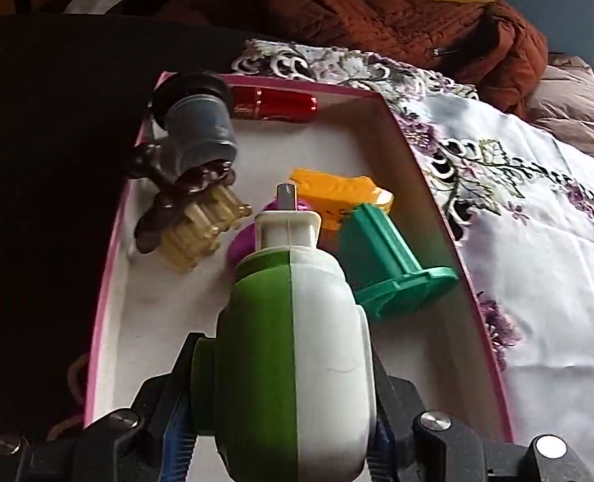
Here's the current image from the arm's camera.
<question>Is the distance from the camera to the pink-rimmed white tray at pixel (419, 189) smaller than the distance from the camera to the surface at (424, 418)? (Y/N)</question>
<answer>N.</answer>
<question>Which is nearer to the camera, would you say: the green-and-white plastic bottle-shaped toy at pixel (293, 368) or the surface at (161, 239)?</question>
<answer>green-and-white plastic bottle-shaped toy at pixel (293, 368)</answer>
<question>What's the length of the vector from the pink-rimmed white tray at pixel (419, 189) to the green-and-white plastic bottle-shaped toy at pixel (293, 368)? (Unit: cm) Number only.</question>
<answer>21.0</answer>
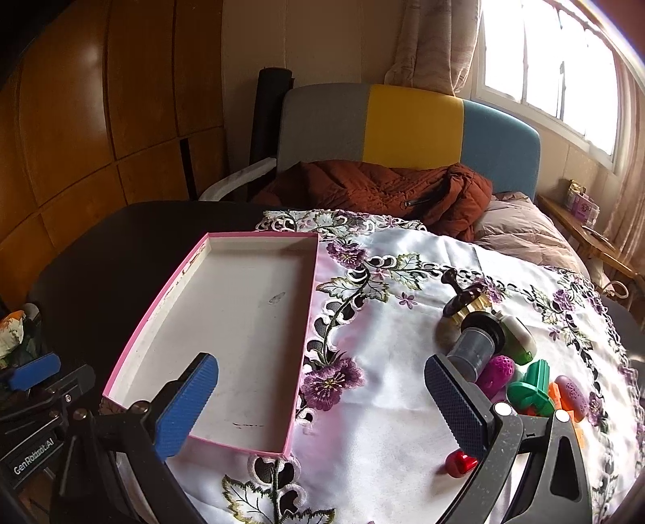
<question>Which is nearer to the camera, would you say: the embroidered cloth at pixel (386, 362) or the grey cylinder at pixel (476, 348)?</question>
<answer>grey cylinder</answer>
<question>What's the length of the vector from the grey cylinder at pixel (476, 348) to the green-and-white capsule at pixel (520, 334)? (Unit: cm) Number only.</question>
<answer>6.9</answer>
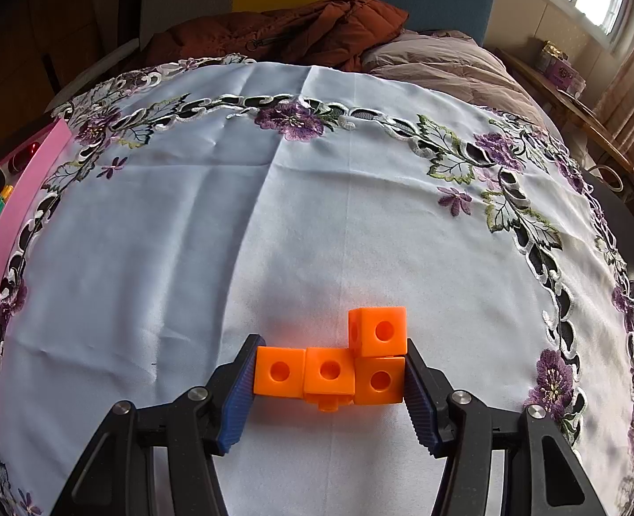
<question>What's the length of the vector from the white cloth at pixel (286, 208) to the surface at (473, 236)? (Unit: cm) Number only.</question>
<answer>12.3</answer>
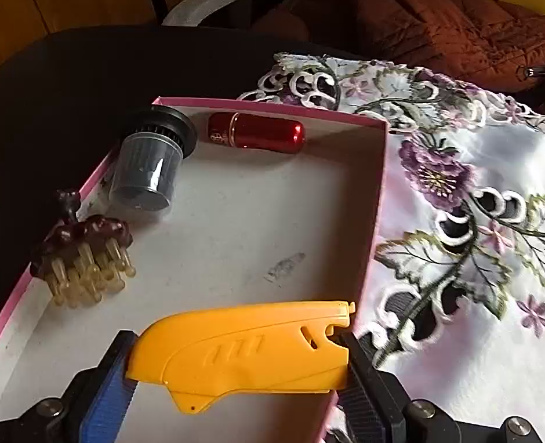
<question>What's the length of the vector from the floral white cloth at pixel (527, 271) to the red cylinder at pixel (257, 131)? (Unit: cm) Number only.</question>
<answer>20.8</answer>
